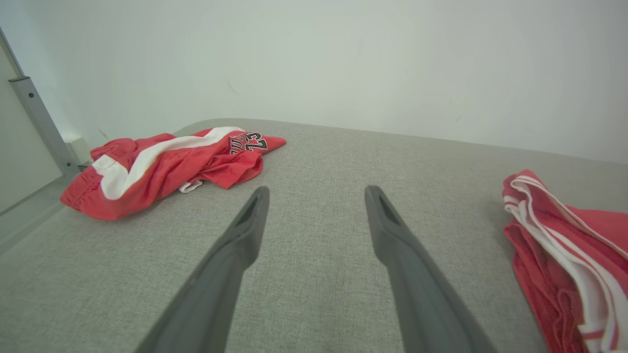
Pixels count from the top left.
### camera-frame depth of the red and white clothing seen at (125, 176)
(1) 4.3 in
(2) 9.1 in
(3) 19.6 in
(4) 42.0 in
(2) 9.1 in

